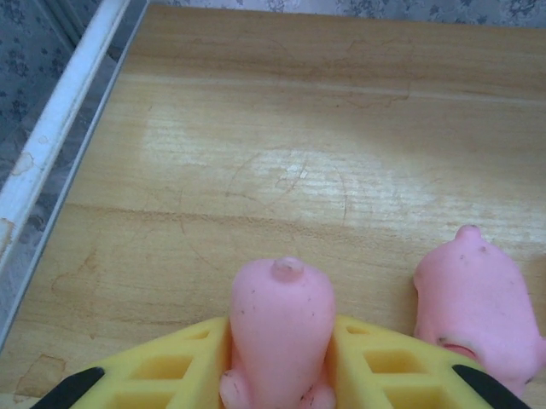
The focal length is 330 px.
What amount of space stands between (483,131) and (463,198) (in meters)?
0.04

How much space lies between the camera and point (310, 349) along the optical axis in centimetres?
7.6

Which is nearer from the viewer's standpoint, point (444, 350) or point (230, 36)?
point (444, 350)

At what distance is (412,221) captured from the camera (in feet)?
0.41

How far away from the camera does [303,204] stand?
13.0 cm

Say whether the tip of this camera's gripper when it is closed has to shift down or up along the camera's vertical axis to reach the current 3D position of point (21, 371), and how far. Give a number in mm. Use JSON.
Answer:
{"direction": "down", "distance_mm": 18}

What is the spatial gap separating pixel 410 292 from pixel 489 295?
29mm

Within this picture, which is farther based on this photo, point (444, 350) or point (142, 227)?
point (142, 227)

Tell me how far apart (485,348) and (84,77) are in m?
0.16

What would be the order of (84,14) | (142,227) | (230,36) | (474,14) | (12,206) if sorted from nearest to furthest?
(12,206) → (142,227) → (230,36) → (474,14) → (84,14)

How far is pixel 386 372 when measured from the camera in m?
0.07

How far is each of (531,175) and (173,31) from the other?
0.18 metres

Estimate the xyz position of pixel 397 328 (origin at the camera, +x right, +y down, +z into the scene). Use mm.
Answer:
(41, 41, 109)

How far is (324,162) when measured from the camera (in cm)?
13.8

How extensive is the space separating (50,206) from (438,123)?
164mm

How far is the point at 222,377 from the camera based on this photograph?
76 mm

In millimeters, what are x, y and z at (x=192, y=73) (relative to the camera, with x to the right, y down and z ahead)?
(-40, -64, 161)

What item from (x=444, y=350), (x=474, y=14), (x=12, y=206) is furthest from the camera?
(x=474, y=14)

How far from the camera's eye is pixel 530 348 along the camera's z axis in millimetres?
83

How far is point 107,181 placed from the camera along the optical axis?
0.443 ft

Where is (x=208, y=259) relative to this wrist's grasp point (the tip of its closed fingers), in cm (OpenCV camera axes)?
(-2.5, -1.6, 2.7)

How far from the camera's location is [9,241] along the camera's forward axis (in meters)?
0.10

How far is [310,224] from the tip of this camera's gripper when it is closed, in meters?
0.04

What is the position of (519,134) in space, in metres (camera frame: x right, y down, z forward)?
(0.107, -0.031, 0.144)

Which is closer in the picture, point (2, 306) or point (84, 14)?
point (2, 306)

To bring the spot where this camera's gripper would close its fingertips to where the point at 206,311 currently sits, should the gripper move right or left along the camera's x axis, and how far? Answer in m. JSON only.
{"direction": "left", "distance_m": 0.024}

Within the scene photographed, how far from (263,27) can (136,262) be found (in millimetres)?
134
